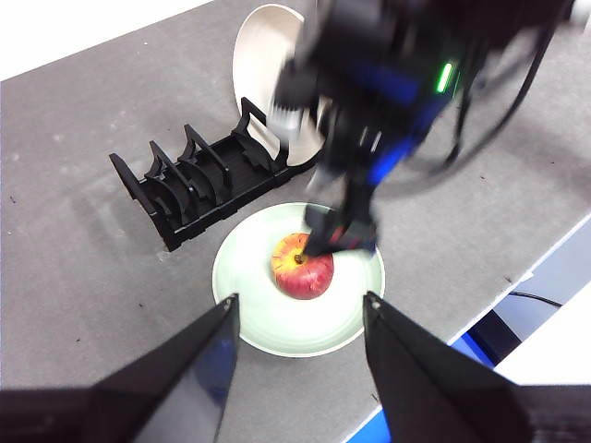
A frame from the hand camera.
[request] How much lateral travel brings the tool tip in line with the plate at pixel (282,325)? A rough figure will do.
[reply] Left: 23 mm.
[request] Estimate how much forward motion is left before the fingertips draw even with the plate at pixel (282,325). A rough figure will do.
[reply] 288 mm.
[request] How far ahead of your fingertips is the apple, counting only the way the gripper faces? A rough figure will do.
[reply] 284 mm.
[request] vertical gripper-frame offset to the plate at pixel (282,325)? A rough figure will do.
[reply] Down: 203 mm.
